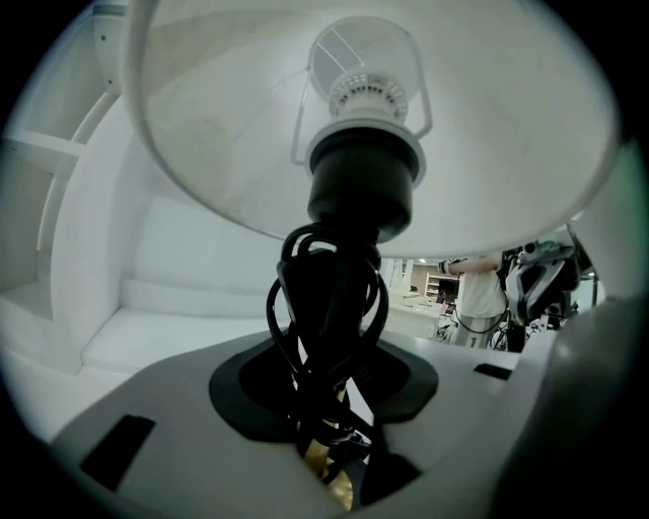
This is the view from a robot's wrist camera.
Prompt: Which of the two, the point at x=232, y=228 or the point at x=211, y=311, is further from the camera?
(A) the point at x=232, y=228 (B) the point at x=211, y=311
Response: A

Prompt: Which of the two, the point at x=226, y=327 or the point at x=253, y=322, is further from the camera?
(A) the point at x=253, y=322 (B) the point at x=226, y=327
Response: A

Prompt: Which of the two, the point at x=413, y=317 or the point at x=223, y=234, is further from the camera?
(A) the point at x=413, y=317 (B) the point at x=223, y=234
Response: A

